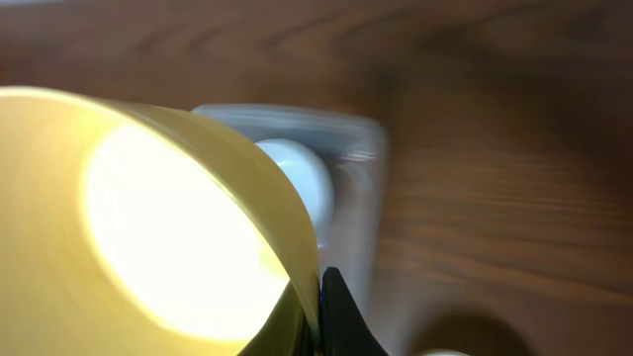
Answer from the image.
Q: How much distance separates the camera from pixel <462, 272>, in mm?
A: About 299 millimeters
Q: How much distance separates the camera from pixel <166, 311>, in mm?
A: About 140 millimeters
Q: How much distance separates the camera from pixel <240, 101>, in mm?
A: About 392 millimeters
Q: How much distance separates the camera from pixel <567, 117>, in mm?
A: About 291 millimeters
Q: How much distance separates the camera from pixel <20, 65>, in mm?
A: About 521 millimeters
